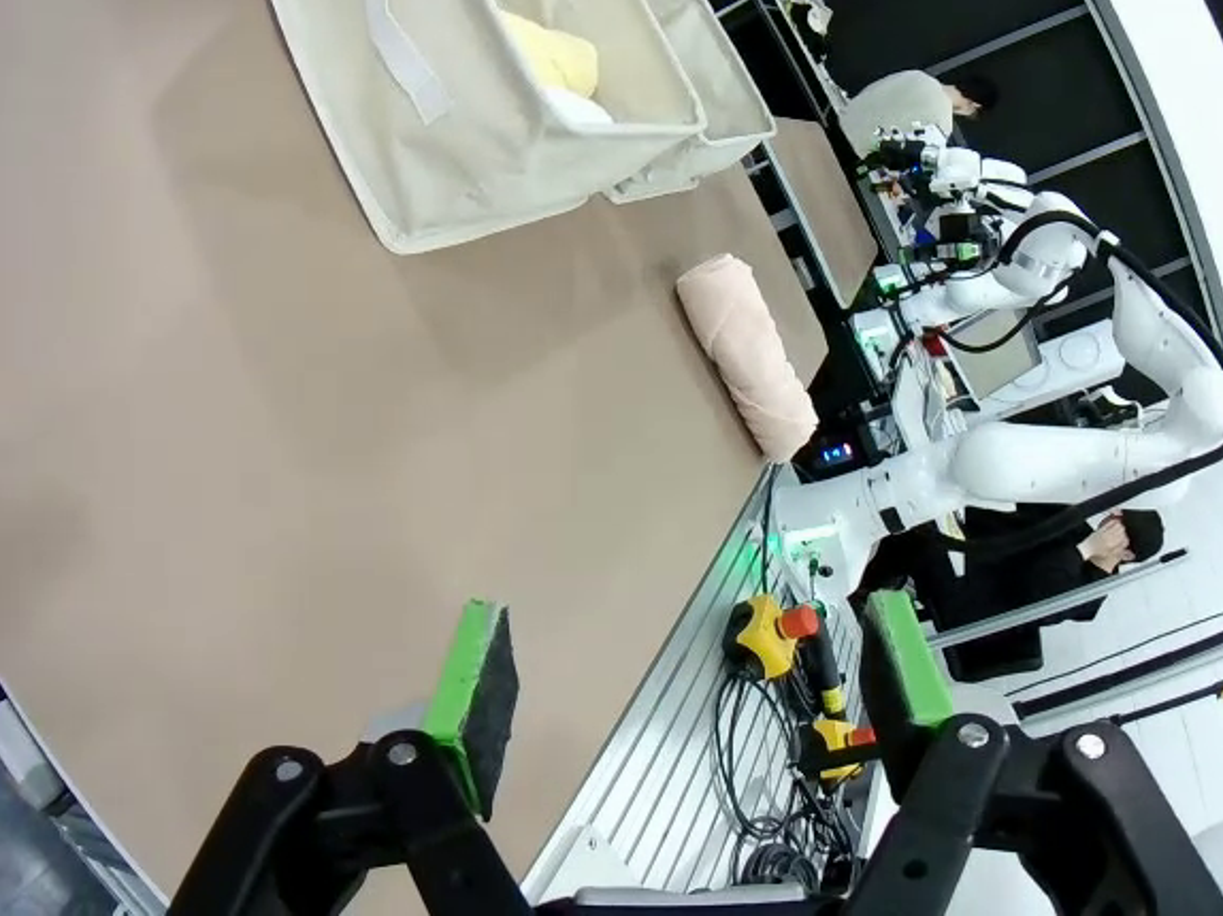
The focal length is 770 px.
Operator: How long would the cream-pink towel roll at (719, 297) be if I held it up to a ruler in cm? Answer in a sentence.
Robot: The span of the cream-pink towel roll at (719, 297) along its longest direction is 21.5 cm.
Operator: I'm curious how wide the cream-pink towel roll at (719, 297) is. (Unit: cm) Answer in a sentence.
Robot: Width-wise, the cream-pink towel roll at (719, 297) comes in at 6.6 cm.
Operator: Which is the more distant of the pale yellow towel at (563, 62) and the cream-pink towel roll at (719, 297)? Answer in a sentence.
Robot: For the pale yellow towel at (563, 62) versus the cream-pink towel roll at (719, 297), the deeper object is the cream-pink towel roll.
